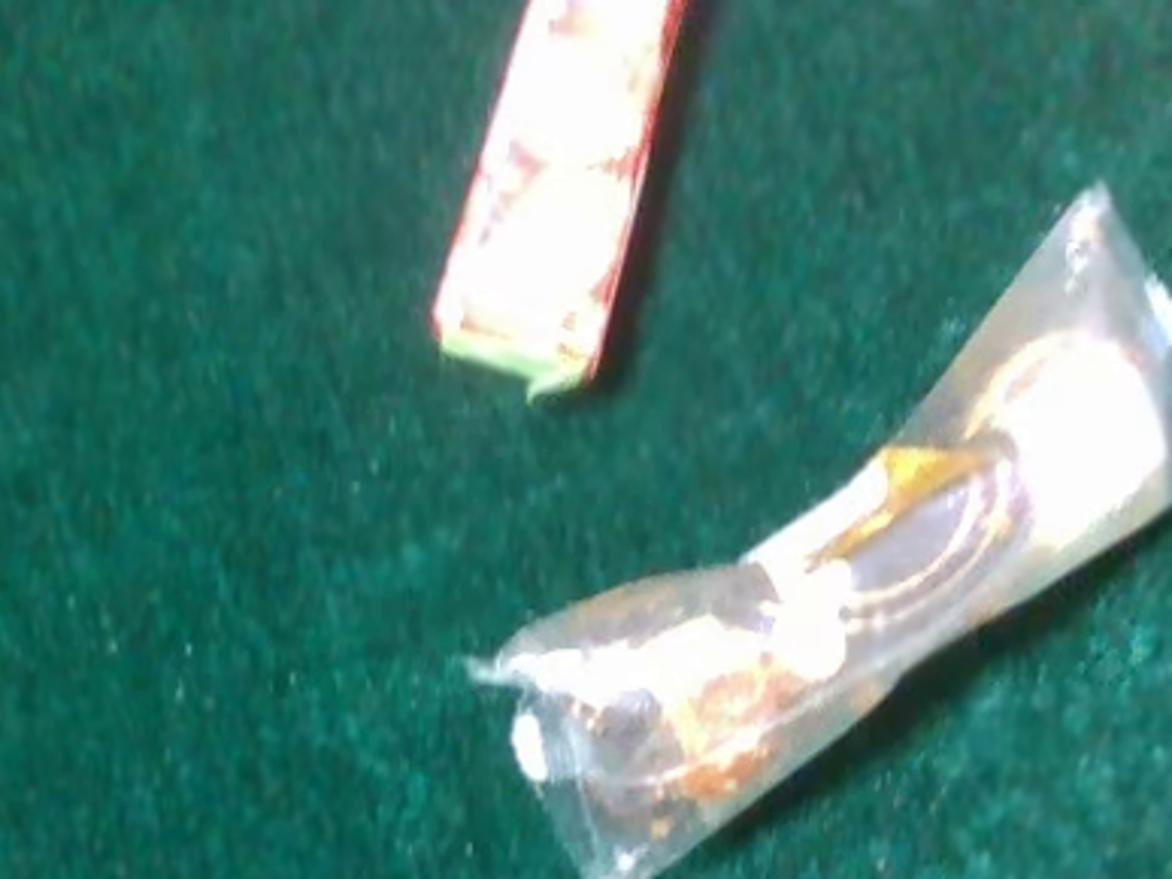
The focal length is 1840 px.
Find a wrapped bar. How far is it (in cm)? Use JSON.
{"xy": [849, 577], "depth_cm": 28.8}
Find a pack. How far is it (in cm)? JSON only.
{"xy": [573, 137], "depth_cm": 32.5}
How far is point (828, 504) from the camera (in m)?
0.329
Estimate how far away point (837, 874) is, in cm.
32.2
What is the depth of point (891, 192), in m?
0.342
